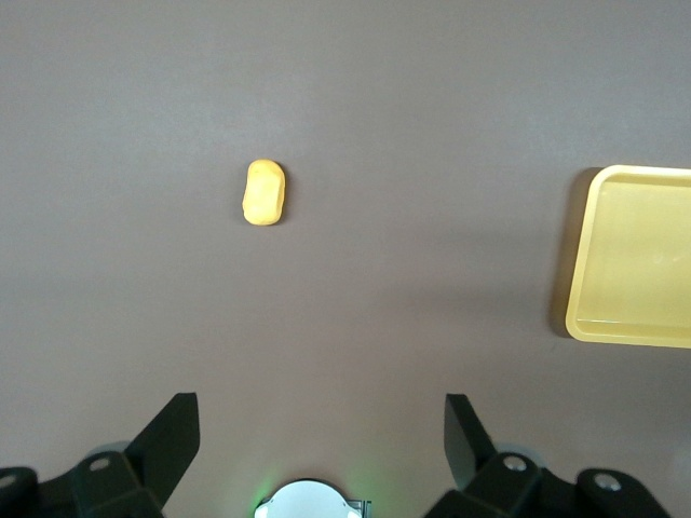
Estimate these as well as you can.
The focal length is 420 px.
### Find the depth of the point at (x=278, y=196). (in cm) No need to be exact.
I'd say 58 centimetres.

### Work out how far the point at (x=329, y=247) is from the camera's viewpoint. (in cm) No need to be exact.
It's 64 centimetres away.

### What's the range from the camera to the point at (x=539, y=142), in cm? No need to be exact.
60 centimetres from the camera.

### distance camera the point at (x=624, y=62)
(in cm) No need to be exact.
Depth: 57 centimetres.

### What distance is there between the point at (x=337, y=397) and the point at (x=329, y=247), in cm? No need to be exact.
approx 25 centimetres

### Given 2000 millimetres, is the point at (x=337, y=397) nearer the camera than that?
yes

